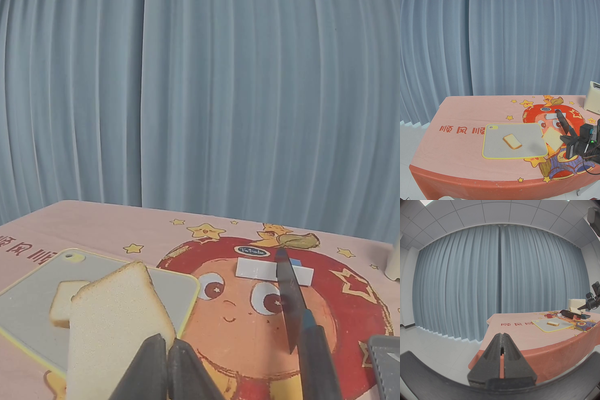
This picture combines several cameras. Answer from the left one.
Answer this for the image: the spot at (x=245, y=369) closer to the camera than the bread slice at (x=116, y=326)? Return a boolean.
False
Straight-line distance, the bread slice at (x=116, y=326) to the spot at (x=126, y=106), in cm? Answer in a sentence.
The distance separating the bread slice at (x=116, y=326) and the spot at (x=126, y=106) is roughly 110.5 cm.
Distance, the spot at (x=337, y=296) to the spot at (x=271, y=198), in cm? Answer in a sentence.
The distance from the spot at (x=337, y=296) to the spot at (x=271, y=198) is 73.8 cm.
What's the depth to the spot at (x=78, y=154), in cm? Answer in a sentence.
The spot at (x=78, y=154) lies at roughly 115.7 cm from the camera.
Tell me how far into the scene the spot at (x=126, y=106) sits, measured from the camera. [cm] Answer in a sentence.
In this image, the depth of the spot at (x=126, y=106) is roughly 99.1 cm.
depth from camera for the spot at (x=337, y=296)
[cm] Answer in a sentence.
The picture puts the spot at (x=337, y=296) at a depth of 26.4 cm.
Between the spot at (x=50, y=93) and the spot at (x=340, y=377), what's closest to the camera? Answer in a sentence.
Out of the spot at (x=50, y=93) and the spot at (x=340, y=377), closest to the camera is the spot at (x=340, y=377).
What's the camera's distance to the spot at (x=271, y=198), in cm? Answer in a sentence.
The spot at (x=271, y=198) appears at a camera distance of 97.6 cm.
